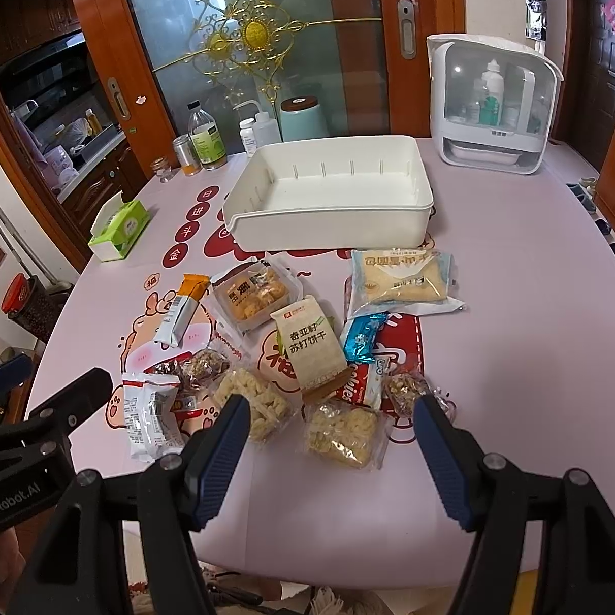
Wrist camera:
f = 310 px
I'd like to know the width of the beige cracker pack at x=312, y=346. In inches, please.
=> I'd estimate 2.3 inches.
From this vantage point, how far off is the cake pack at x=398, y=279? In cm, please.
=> I'd say 38.0 centimeters.
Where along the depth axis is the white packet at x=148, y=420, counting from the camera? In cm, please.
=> The white packet at x=148, y=420 sits about 29.6 centimeters away.
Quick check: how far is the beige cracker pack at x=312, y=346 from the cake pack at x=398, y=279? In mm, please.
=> It's about 137 millimeters.
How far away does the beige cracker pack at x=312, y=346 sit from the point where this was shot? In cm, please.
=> It's 34.7 centimeters away.
